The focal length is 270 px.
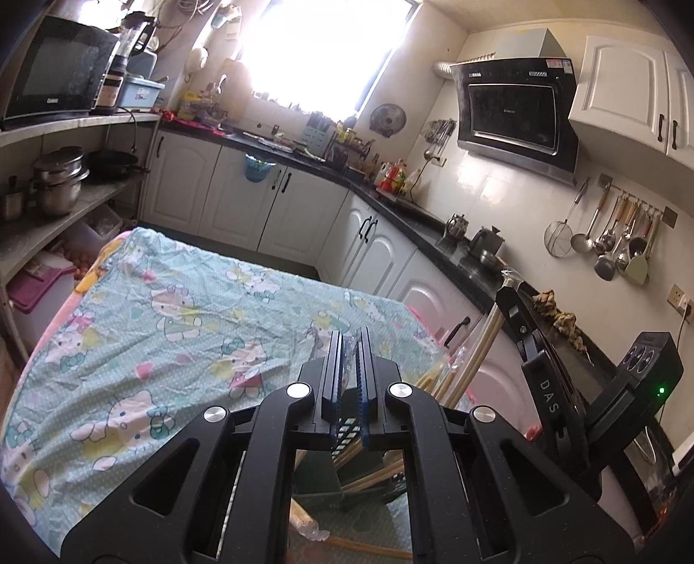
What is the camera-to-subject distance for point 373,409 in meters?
0.077

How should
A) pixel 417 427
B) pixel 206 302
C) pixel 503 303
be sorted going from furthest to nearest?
1. pixel 206 302
2. pixel 503 303
3. pixel 417 427

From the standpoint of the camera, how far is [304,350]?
430 mm

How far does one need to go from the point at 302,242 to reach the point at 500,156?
1.328m

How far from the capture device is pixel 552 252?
0.909m

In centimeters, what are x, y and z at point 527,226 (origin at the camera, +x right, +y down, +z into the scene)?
(87.2, -24.2, 106.2)

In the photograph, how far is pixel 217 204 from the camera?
4.635ft

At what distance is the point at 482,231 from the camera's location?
111.1cm

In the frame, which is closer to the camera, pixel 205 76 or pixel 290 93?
pixel 205 76

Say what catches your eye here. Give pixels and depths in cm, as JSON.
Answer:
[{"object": "dark holder", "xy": [319, 475], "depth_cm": 16.9}, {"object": "Hello Kitty cloth", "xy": [174, 326], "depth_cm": 33.8}]

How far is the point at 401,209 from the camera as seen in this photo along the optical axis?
125.0 cm

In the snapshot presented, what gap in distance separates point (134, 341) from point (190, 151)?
4.412 feet

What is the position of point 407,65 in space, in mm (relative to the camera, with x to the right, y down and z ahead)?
(511, -1776, 1693)

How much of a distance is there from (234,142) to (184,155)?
0.302m

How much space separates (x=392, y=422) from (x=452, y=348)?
0.708 metres

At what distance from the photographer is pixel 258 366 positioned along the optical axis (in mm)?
355

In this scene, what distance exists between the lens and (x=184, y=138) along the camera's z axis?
1.144 m
